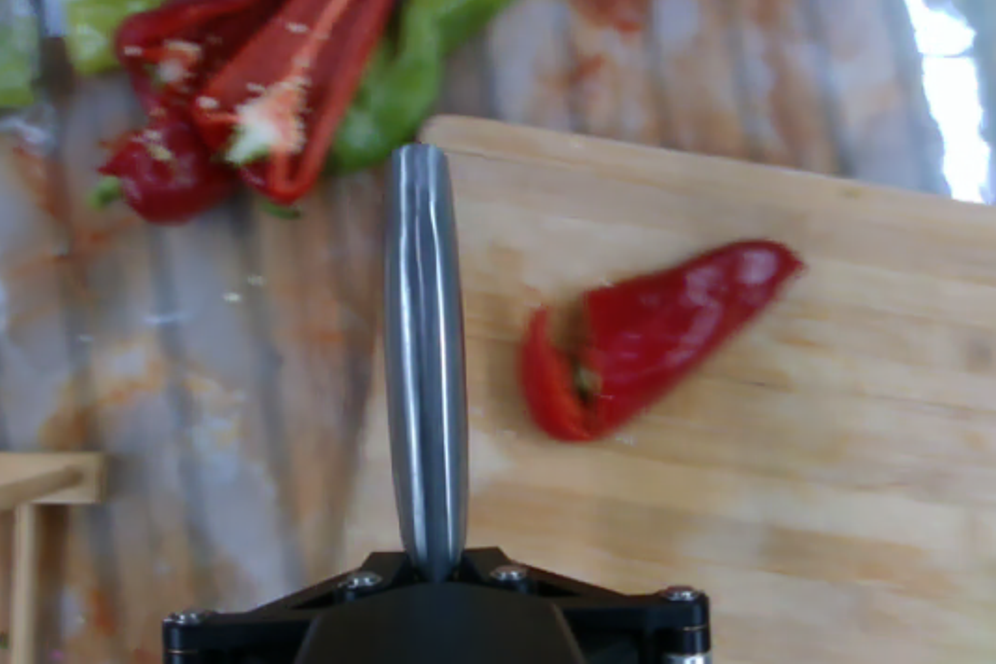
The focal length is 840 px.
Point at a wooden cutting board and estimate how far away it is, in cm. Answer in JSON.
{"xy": [812, 489], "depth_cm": 37.5}
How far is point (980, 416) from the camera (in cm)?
38.1
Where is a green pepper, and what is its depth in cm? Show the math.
Location: (392, 83)
Edge pixels: (377, 47), (438, 92)
Apparent span = √((438 - 377)² + (92 - 47)²) = 76 px
Real span ≈ 3.3 cm
Distance = focal length × real span / apparent span = 840 × 3.3 / 76 = 36.5 cm
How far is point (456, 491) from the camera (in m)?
0.155
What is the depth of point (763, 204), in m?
0.384
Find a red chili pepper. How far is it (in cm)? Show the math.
Location: (663, 318)
Edge pixels: (525, 389), (772, 300)
Apparent span = √((772 - 525)² + (389 - 300)²) = 263 px
Real span ≈ 11.5 cm
Distance = focal length × real span / apparent span = 840 × 11.5 / 263 = 36.7 cm
